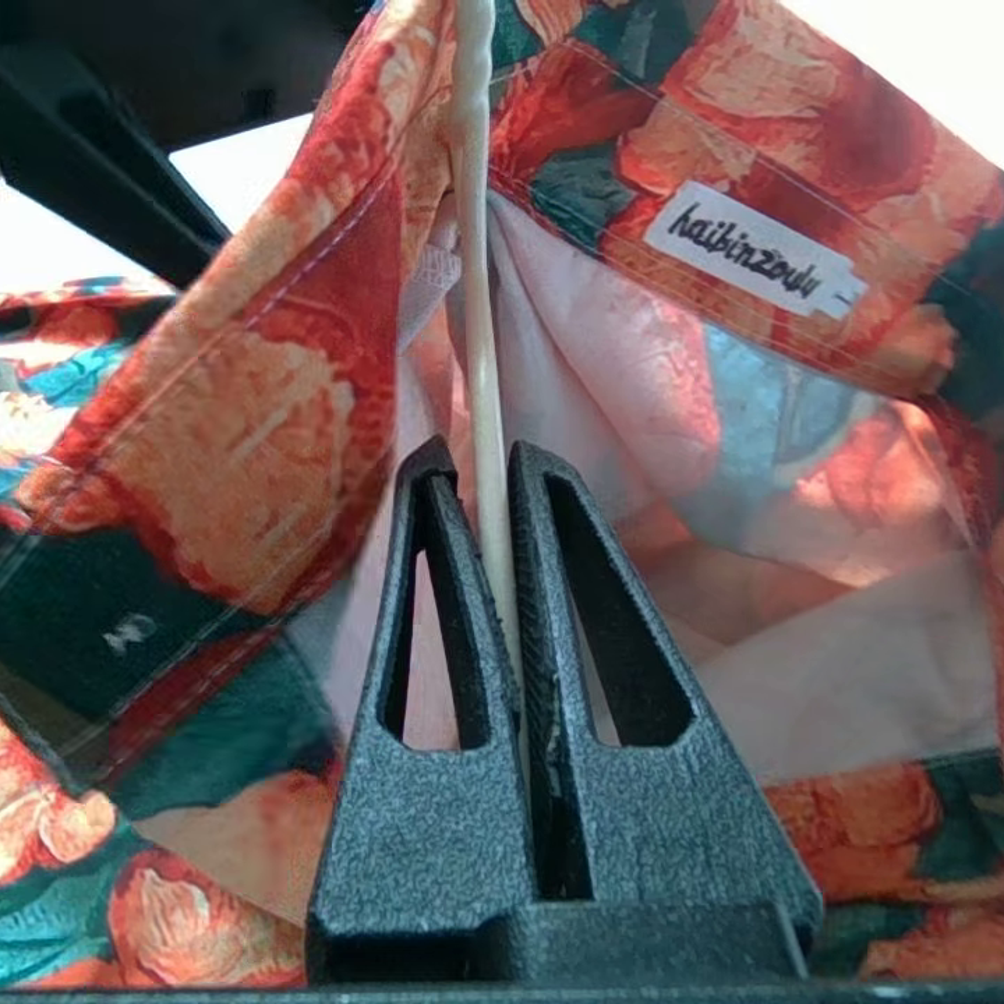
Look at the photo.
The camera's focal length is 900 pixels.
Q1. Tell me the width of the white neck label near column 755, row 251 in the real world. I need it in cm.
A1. 1.3cm

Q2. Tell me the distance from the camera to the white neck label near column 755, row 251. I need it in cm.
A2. 16.5cm

